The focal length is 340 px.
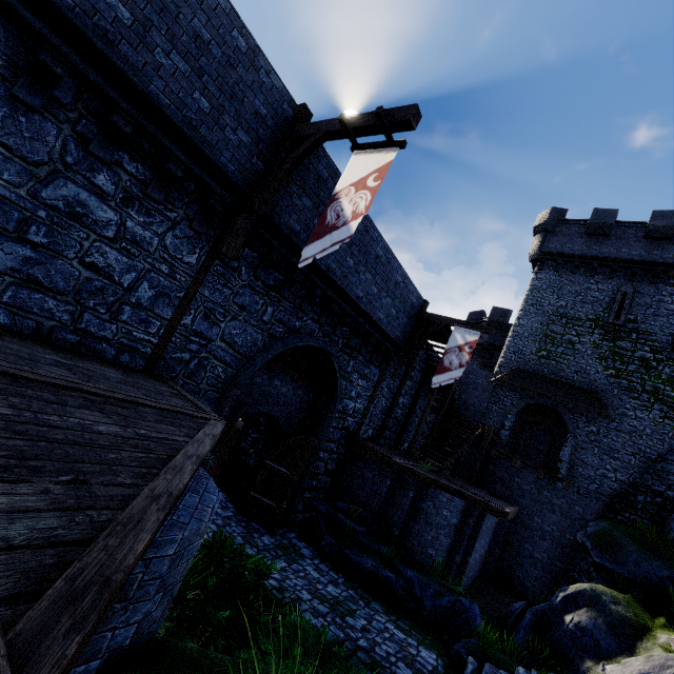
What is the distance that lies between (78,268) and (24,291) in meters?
0.84

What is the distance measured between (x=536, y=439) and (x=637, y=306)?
11082 mm

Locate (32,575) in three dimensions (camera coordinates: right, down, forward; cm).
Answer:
(-143, 111, 158)

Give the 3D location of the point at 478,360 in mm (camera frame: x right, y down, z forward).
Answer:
(12091, 2023, 28766)

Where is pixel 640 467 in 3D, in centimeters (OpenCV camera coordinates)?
(1566, 671, 1738)

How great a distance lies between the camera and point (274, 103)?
291 inches

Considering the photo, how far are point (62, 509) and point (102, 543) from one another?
42cm

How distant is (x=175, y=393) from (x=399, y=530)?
10.6 metres

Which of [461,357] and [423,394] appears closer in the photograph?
[461,357]

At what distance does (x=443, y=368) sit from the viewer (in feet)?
45.3

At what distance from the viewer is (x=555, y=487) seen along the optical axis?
737 inches

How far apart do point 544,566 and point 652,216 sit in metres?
21.3

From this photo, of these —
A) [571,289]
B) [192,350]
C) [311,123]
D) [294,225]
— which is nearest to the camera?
[311,123]

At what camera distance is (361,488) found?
13.9 m

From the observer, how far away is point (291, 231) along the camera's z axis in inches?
343

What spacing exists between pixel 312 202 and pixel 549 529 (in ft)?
67.7

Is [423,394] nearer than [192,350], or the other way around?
[192,350]

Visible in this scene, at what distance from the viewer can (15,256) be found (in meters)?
5.29

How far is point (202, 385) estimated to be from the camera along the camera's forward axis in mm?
8484

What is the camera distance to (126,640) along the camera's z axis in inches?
109

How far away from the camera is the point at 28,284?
5.50m

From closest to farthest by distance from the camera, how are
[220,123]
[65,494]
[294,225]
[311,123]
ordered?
[65,494] < [220,123] < [311,123] < [294,225]

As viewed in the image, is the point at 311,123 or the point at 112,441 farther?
the point at 311,123
